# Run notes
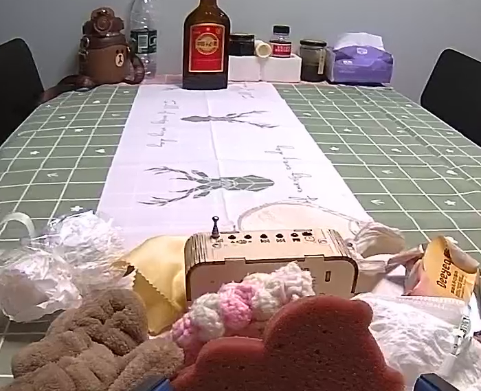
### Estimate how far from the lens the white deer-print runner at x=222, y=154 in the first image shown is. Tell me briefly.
Roughly 69.5 centimetres from the viewpoint.

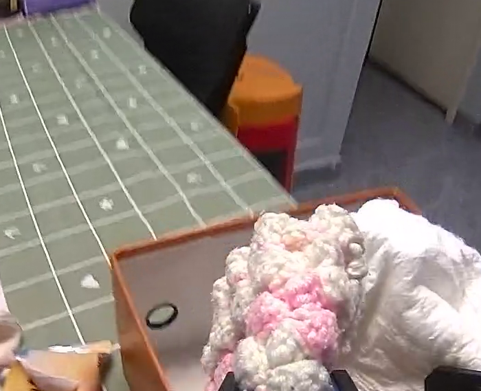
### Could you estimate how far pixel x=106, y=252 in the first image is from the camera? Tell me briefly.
38.6 centimetres.

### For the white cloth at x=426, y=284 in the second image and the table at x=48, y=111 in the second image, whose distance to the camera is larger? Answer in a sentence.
It would be the table.

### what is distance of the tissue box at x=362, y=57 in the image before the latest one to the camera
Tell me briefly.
Around 115.2 centimetres.

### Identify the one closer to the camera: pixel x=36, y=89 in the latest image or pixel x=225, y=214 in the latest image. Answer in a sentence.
Pixel x=225, y=214 in the latest image sits closer.

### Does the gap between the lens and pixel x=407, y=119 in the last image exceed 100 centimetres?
yes

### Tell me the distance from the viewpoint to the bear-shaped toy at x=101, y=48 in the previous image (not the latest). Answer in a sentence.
The camera is 106.4 centimetres from the bear-shaped toy at x=101, y=48 in the previous image (not the latest).

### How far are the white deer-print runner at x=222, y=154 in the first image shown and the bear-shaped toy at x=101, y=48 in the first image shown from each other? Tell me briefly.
About 53.6 centimetres, straight-line.

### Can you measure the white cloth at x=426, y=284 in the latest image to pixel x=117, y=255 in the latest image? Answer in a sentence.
The distance is about 16.7 centimetres.

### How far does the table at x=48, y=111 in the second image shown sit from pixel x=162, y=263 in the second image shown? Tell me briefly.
~41.6 centimetres

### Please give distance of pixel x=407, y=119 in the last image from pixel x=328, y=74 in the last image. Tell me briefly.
Looks like 92.8 centimetres.

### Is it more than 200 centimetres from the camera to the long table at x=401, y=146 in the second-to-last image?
no

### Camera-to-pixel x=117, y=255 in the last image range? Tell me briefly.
Estimated at 27.6 centimetres.

